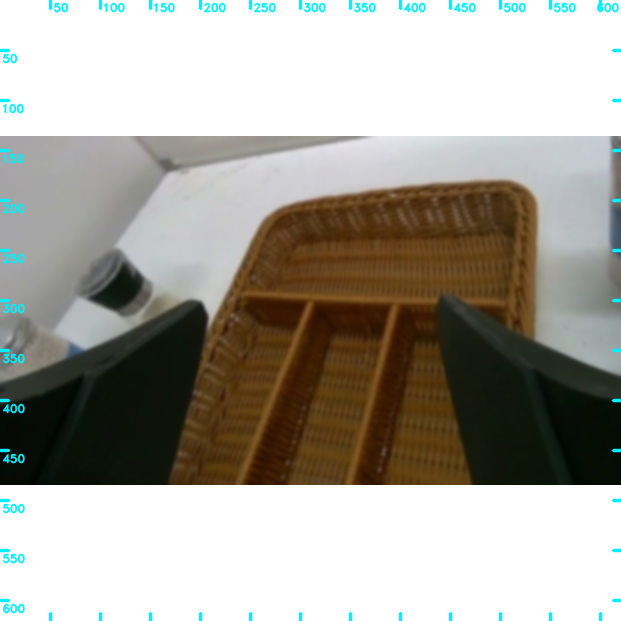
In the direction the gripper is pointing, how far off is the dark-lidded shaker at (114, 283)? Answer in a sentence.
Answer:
The gripper's remaining advance to be level with the dark-lidded shaker at (114, 283) is 7.2 in.
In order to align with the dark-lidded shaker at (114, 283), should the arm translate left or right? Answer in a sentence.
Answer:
In this image, the dark-lidded shaker at (114, 283) sits on the gripper's left.
